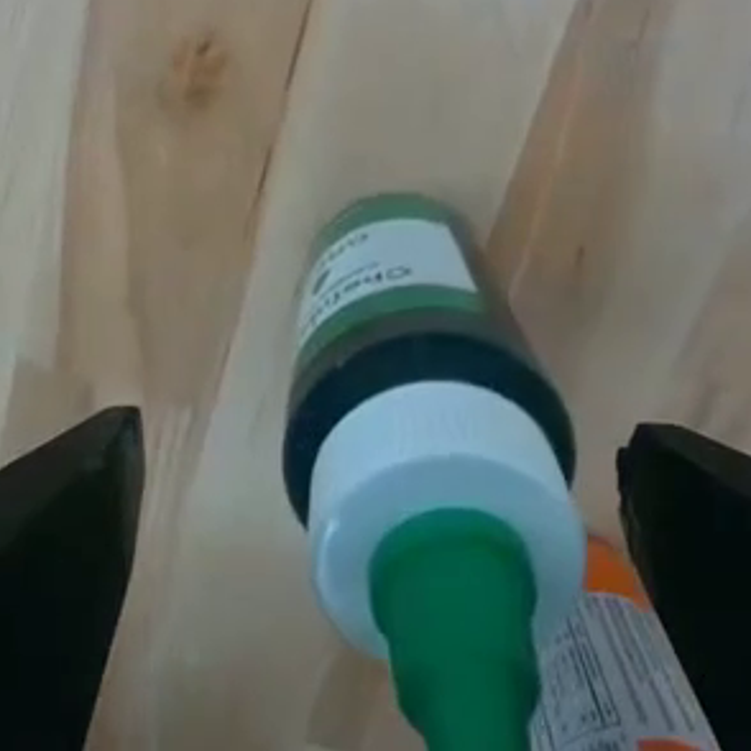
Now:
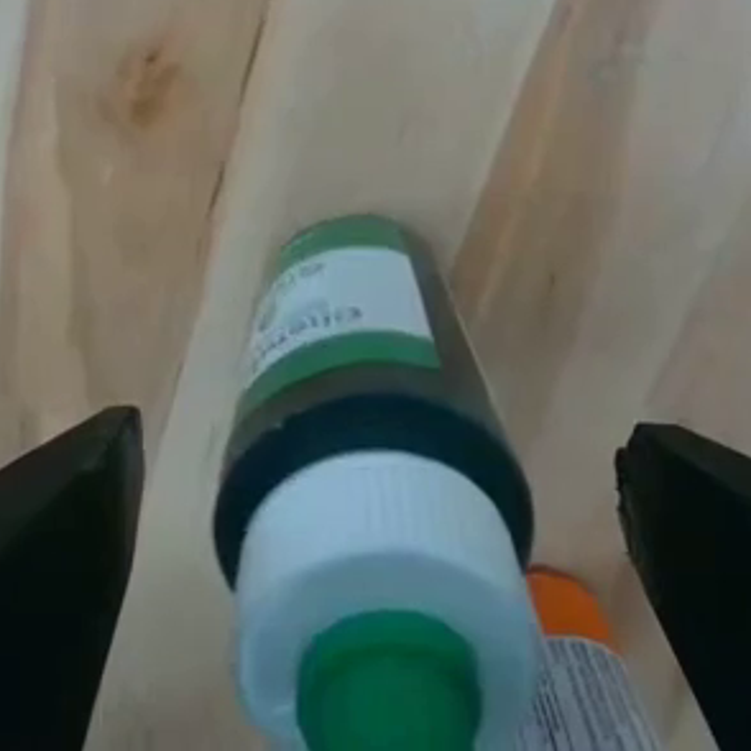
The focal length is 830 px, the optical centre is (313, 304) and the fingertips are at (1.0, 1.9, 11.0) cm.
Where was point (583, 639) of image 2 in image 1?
[615, 595]
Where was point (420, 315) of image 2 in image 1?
[463, 272]
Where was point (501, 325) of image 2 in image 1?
[534, 297]
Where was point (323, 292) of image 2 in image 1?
[371, 255]
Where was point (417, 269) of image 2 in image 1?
[457, 237]
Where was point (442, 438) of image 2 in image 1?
[486, 368]
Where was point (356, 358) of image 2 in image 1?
[407, 307]
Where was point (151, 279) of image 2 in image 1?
[205, 253]
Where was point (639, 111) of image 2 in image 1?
[662, 91]
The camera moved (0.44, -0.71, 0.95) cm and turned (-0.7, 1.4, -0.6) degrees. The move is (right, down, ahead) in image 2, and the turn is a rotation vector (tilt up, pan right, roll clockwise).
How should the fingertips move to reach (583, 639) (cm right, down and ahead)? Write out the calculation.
Match in image 1: (615, 595)
Lens distortion: small
Without the rotation = (615, 595) rotated by (0.7, -1.4, 0.6) degrees = (588, 584)
Parallax in y = 584 − 639 = -55 px
Pixels from centre = 584 − 304 = 280 px
Depth = (focal length × move down − pixels from centre × move ahead) / parallax = (830 × (-0.71) − 280 × 0.95) / (-55) = (-589.3 − 266) / (-55) = -855.3 / (-55) = 15.6 cm
Right of the camera = (x − centre x) × depth / focal length = (583 − 313) × 15.6 / 830 = 5.1 cm
Down from the camera = (y − centre y) × depth / focal length = (639 − 304) × 15.6 / 830 = 6.3 cm
From the fingertips = (right, down, depth) − fingertips = (5.1, 6.3, 15.6) − (1.0, 1.9, 11.0) = (4.1, 4.4, 4.6) cm
Between the fingers? no
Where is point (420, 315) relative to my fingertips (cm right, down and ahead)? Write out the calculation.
Match in image 1: (463, 272)
Lens distortion: small
Without the rotation = (463, 272) rotated by (0.7, -1.4, 0.6) degrees = (443, 263)
Parallax in y = 263 − 315 = -52 px
Pixels from centre = 263 − 304 = -41 px
Depth = (focal length × move down − pixels from centre × move ahead) / parallax = (830 × (-0.71) − (-41) × 0.95) / (-52) = (-589.3 − (-38.95)) / (-52) = -550.35 / (-52) = 10.6 cm
Right of the camera = (x − centre x) × depth / focal length = (420 − 313) × 10.6 / 830 = 1.4 cm
Down from the camera = (y − centre y) × depth / focal length = (315 − 304) × 10.6 / 830 = 0.1 cm
From the fingertips = (right, down, depth) − fingertips = (1.4, 0.1, 10.6) − (1.0, 1.9, 11.0) = (0.4, -1.8, -0.4) cm
Between the fingers? maybe
